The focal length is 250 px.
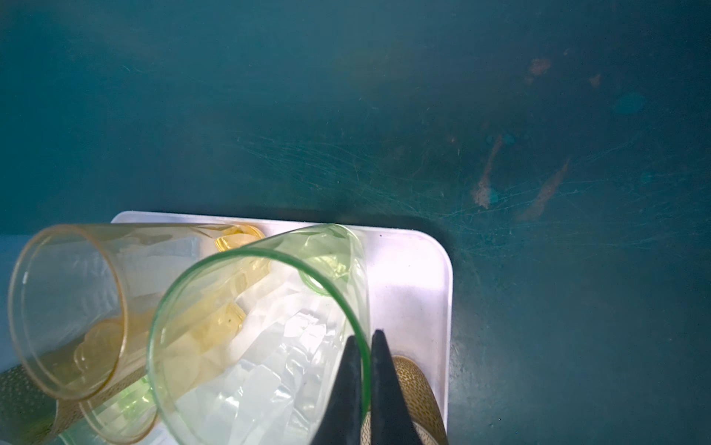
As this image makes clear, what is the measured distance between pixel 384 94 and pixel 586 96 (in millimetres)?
161

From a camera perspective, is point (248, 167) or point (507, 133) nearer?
point (507, 133)

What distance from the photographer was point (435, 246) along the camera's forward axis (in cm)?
21.3

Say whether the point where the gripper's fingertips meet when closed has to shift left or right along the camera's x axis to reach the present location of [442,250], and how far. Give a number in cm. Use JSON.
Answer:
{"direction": "right", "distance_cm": 7.1}

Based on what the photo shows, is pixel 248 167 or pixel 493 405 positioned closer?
pixel 493 405

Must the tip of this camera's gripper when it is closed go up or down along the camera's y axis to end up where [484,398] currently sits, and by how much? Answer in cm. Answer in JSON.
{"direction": "down", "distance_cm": 10.3}

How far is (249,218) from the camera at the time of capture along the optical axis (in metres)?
0.264

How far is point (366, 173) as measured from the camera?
0.776 ft

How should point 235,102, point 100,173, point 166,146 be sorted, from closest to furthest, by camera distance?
1. point 235,102
2. point 166,146
3. point 100,173

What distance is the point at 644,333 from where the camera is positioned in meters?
0.187

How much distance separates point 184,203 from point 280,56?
0.605ft

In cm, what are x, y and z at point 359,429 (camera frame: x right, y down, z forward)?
(0.0, 5.3, 6.3)

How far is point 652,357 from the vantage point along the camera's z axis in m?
0.186

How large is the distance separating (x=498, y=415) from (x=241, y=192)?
0.304m

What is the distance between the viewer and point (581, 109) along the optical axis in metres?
0.198

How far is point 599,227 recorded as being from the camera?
19.4cm

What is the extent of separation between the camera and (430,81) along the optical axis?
224mm

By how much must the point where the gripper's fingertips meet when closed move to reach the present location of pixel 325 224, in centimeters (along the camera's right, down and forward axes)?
(-3.0, -3.2, 14.9)

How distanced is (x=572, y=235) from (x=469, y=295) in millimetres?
91

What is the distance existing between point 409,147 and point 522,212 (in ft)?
0.352

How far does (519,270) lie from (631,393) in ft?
0.365

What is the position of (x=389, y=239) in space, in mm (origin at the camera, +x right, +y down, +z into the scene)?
(29, 30, 228)

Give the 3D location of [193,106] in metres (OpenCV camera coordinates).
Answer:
(-0.184, -0.102, 0.281)

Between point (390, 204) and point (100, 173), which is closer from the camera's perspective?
point (390, 204)

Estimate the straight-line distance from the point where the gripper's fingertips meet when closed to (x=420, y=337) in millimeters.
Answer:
151

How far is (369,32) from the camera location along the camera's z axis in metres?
0.237

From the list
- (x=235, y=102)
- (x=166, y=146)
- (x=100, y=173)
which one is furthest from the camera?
(x=100, y=173)
